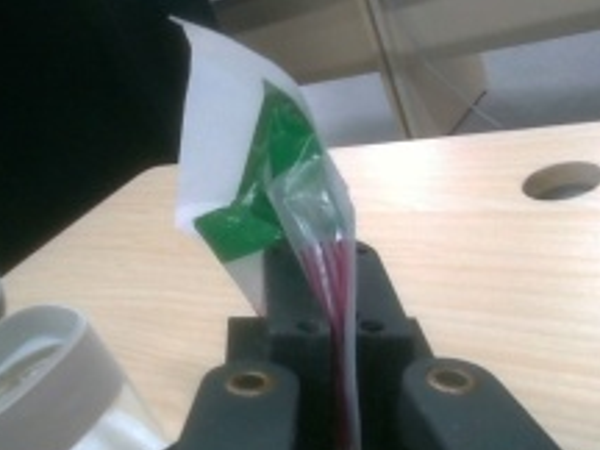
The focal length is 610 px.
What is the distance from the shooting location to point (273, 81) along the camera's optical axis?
0.344 ft

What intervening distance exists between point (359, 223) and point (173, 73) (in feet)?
3.656

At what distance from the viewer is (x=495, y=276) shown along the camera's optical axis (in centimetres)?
35.1

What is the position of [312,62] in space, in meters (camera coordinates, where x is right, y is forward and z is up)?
(0.035, 1.880, 0.500)

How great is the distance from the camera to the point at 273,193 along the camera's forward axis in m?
0.097

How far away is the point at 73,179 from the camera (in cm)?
136.5

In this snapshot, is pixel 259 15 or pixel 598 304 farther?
pixel 259 15

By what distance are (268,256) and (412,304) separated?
266 millimetres

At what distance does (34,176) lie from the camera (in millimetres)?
1294

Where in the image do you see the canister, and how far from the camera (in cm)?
(23, 390), 22.9 cm

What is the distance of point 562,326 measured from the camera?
0.301 m

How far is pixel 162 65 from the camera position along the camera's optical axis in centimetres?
143.8

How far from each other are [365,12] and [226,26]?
50.7 cm

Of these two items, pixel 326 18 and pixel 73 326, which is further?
pixel 326 18

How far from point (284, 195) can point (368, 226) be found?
359 millimetres

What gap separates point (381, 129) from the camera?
219.0 cm

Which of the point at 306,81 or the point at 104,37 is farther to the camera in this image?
the point at 306,81

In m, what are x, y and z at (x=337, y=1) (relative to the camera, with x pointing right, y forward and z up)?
(0.102, 1.718, 0.626)
